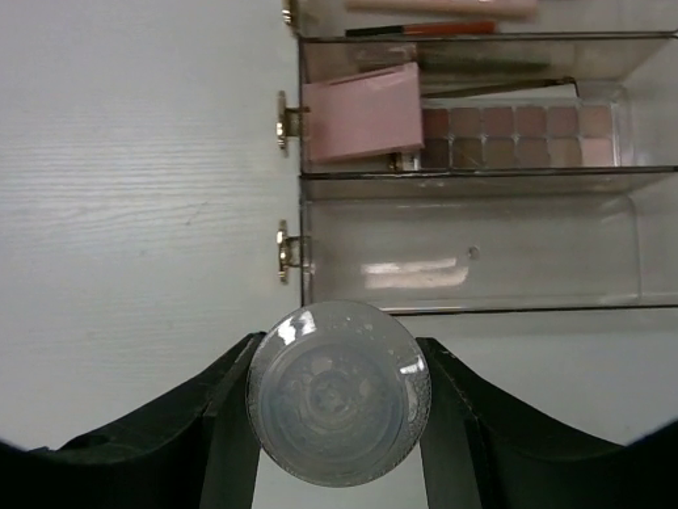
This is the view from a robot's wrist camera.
[request] Say the depth of the surface at (648, 493). Round it. Reply in plain English.
[reply] About 4 cm.
[request] What's the camera depth reading for the surface at (607, 299)? Round it. Reply in plain English.
[reply] 34 cm from the camera.
[request] In this picture, how far from the camera is the surface at (479, 293)? Round it. Reply in plain English.
[reply] 34 cm, roughly.
[request] Q: distance between the surface at (622, 349) and the surface at (529, 130)? Round it. Reply in plain English.
[reply] About 16 cm.
[request] How far does the surface at (434, 116) lie from the point of view of this shot? Round it. Reply in plain English.
[reply] The depth is 33 cm.
[request] What's the camera depth reading for the surface at (527, 93)? Round it. Reply in plain English.
[reply] 34 cm from the camera.
[request] What depth would a depth sensor at the camera report for the surface at (529, 130)? Round it. Reply in plain English.
[reply] The camera is 33 cm from the surface at (529, 130).
[request] Where along the depth axis is the surface at (622, 349), counting from the camera? Round it. Reply in plain English.
[reply] 34 cm or so.
